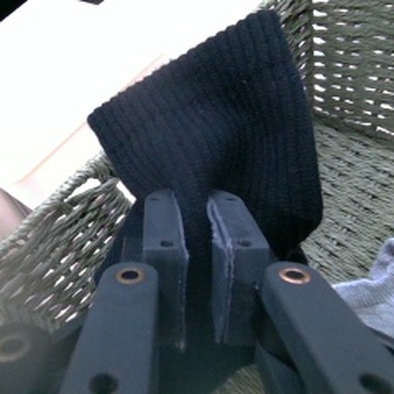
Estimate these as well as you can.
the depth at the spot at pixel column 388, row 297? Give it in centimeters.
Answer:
17.7 centimeters
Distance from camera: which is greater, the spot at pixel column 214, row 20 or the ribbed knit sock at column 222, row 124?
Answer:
The spot at pixel column 214, row 20
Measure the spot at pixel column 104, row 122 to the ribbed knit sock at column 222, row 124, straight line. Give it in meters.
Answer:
0.037 meters
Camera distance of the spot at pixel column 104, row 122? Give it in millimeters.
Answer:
110 millimeters
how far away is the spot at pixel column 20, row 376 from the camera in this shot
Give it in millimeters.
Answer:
49 millimeters
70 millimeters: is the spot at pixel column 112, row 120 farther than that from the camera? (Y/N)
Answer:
Y
